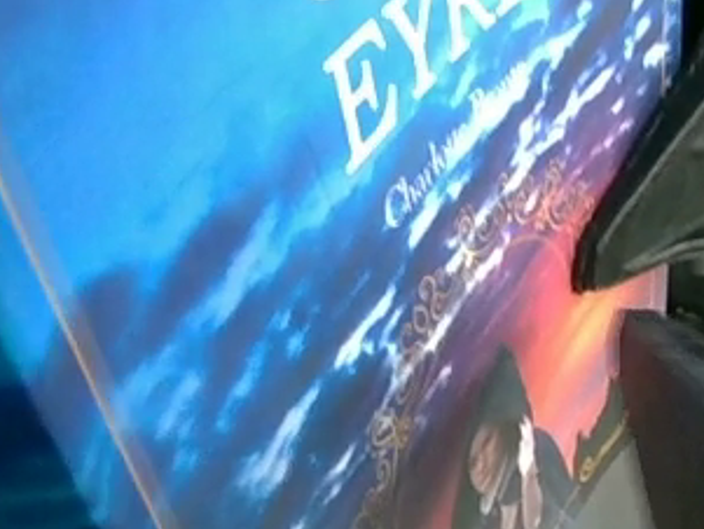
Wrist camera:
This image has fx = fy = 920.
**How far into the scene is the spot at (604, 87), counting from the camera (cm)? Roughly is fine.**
Somewhere near 15 cm.

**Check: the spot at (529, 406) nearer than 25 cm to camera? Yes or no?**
Yes.

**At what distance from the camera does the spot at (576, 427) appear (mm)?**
Close to 187 mm.

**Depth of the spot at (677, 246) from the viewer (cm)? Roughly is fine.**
About 18 cm.

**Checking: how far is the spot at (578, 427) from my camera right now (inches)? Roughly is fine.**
Around 7 in.

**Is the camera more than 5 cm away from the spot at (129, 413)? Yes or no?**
Yes.

